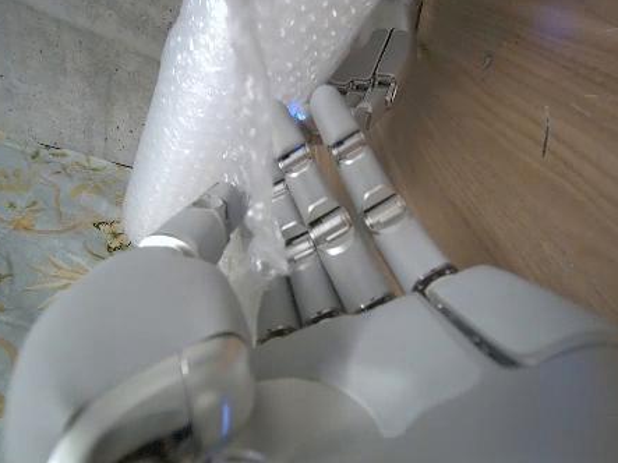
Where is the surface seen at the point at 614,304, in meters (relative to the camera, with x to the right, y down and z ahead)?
(0.156, 0.035, 0.170)

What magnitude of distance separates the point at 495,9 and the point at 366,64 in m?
0.132

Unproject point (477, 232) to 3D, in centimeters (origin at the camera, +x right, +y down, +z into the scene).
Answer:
(13.4, 0.1, 26.0)

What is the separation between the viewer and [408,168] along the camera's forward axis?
1.230ft

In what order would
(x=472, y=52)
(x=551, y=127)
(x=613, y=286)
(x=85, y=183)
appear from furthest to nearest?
1. (x=85, y=183)
2. (x=472, y=52)
3. (x=551, y=127)
4. (x=613, y=286)

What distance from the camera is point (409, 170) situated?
37.1cm

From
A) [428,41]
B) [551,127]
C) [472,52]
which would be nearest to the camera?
[551,127]

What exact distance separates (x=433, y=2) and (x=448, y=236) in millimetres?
313

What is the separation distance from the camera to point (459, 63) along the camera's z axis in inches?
13.46

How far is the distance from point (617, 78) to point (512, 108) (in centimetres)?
6.7

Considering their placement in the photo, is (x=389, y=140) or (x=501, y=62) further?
(x=389, y=140)

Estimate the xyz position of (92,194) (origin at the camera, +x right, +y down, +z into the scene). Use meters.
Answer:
(-0.458, -0.071, 0.626)

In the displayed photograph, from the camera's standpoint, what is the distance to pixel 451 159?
31.4 centimetres

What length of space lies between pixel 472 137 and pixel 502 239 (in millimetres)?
102

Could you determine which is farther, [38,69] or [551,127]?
[38,69]

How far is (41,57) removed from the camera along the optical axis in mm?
697

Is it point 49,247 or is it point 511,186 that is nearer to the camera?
point 511,186

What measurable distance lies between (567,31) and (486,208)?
12.5 cm

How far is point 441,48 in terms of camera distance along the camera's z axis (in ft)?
1.246

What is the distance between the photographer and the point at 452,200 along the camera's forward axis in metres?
0.296

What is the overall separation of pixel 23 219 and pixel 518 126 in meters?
0.722

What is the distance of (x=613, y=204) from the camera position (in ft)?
0.605

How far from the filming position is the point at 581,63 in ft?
0.742
